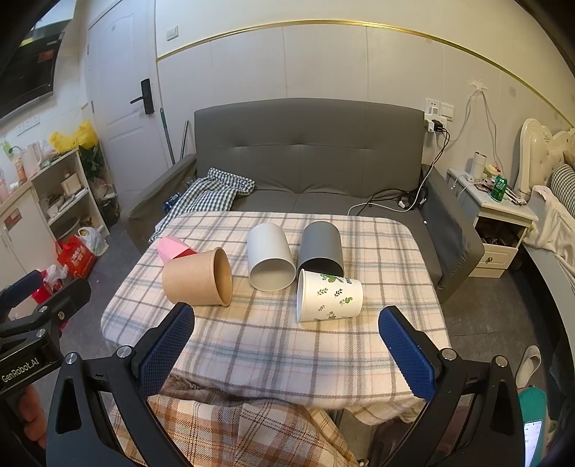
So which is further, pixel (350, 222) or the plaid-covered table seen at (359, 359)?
pixel (350, 222)
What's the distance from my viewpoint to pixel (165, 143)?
1.226 m
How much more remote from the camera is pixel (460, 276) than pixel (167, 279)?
0.289 m
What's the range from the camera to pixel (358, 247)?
0.423 m
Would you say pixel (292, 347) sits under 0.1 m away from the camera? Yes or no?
no
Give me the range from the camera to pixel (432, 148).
0.894 m
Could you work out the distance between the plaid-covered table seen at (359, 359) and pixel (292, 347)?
0.091 m
